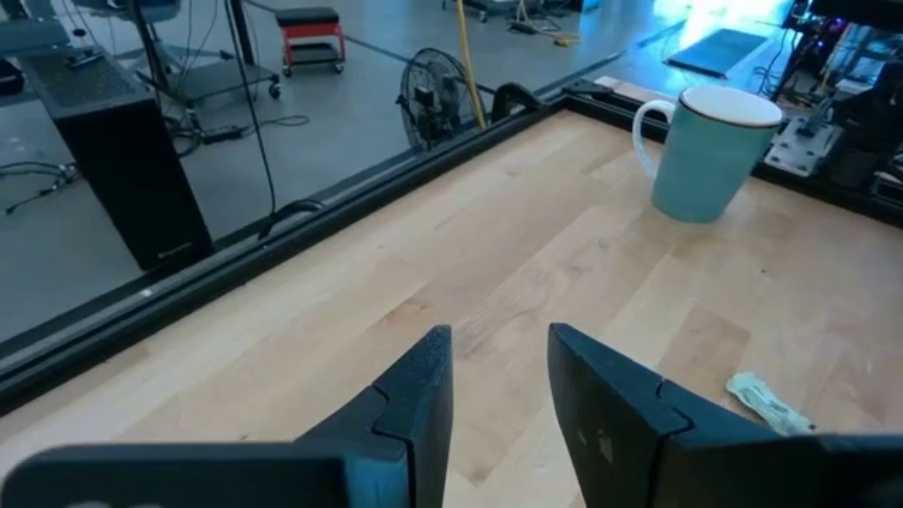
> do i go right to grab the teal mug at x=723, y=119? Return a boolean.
true
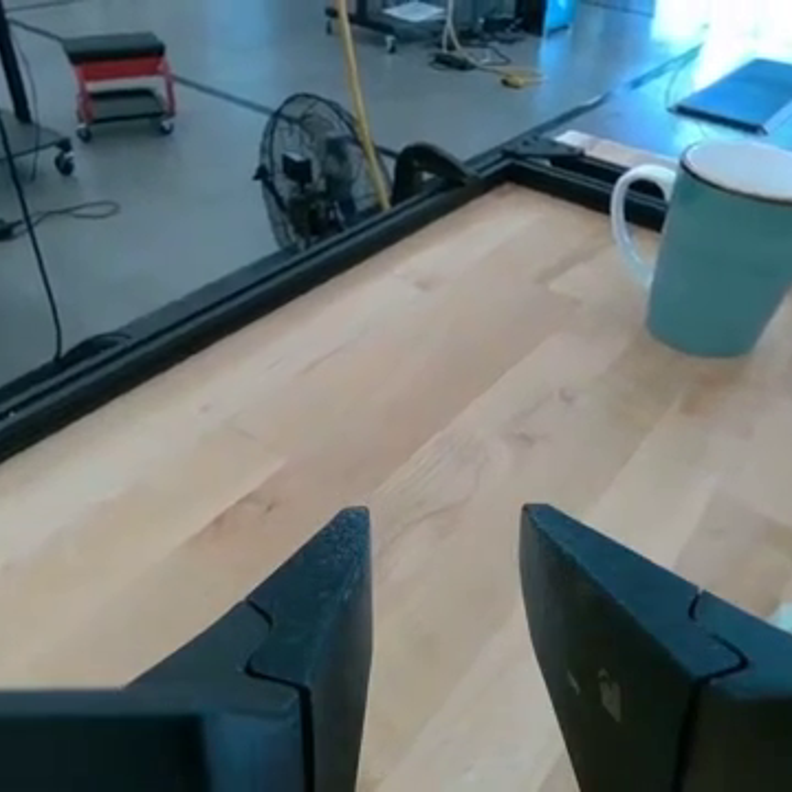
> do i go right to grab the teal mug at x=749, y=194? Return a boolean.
true
